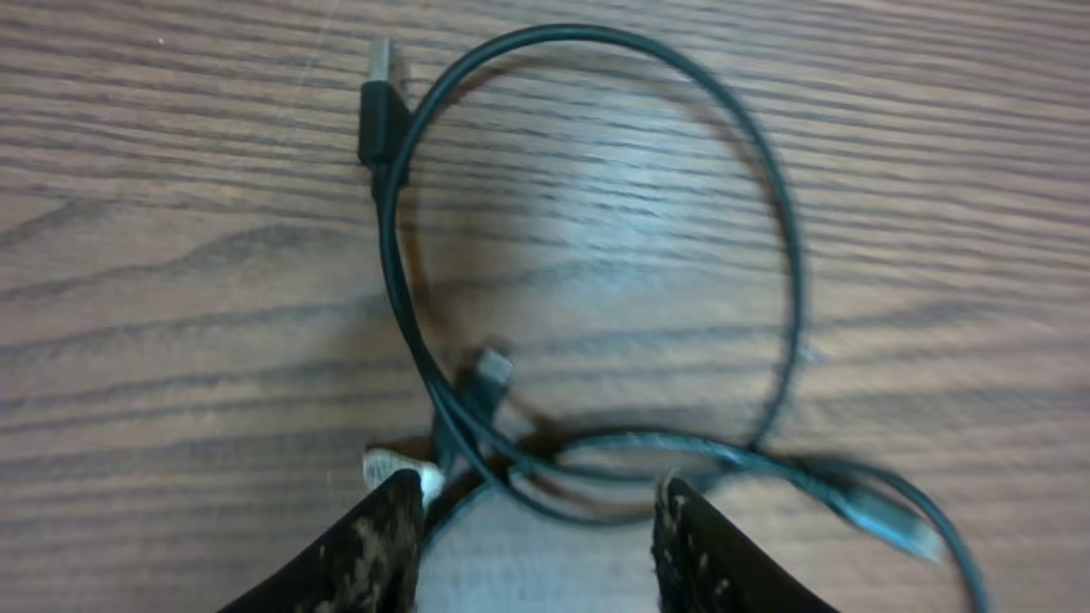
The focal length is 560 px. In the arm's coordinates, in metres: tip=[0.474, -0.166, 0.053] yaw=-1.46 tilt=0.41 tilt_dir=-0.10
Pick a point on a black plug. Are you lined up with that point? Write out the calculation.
Black plug: at (384, 111)
Where the gripper would land: (525, 422)
Offset right in the picture ≈ -0.035 m
Offset up in the picture ≈ 0.077 m
Picture right, in the arm's axes = (cos(yaw), sin(yaw)) = (cos(-1.46), sin(-1.46)) = (0.111, -0.994)
Picture up, in the arm's axes = (-sin(yaw), cos(yaw)) = (0.994, 0.111)
Move = offset right × picture right + offset up × picture up = -0.035 × (0.111, -0.994) + 0.077 × (0.994, 0.111) = (0.073, 0.043) m
Target = tip + move = (0.474, -0.166) + (0.073, 0.043) = (0.547, -0.123) m
Distance to move = √(0.073² + 0.043²) = 0.085 m
Lined up (within 0.02 m)? 0.085 ≥ 0.02, so no
